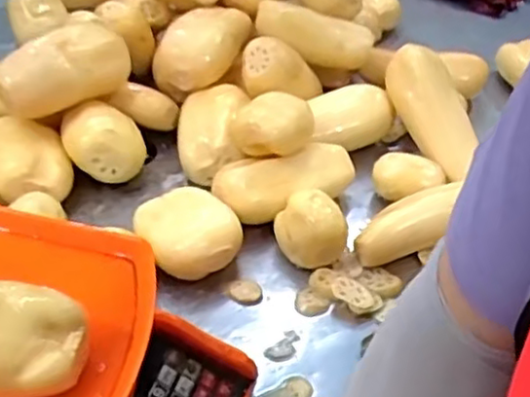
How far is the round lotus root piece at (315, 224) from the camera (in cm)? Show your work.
Opposite edges: (310, 189), (310, 270)
Physical size ≈ 8.0 cm
Size in the image = 270 - 189 = 81 px
Focal length ≈ 680 px
Distance = focal length * physical size / size in the image = 680 * 8.0 / 81 = 67.2 cm
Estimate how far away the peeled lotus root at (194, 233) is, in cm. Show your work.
Opposite edges: (164, 193), (218, 271)
Physical size ≈ 9.3 cm
Size in the image = sqrt((218 - 164)^2 + (271 - 193)^2) = 95 px
Distance = focal length * physical size / size in the image = 680 * 9.3 / 95 = 66.6 cm
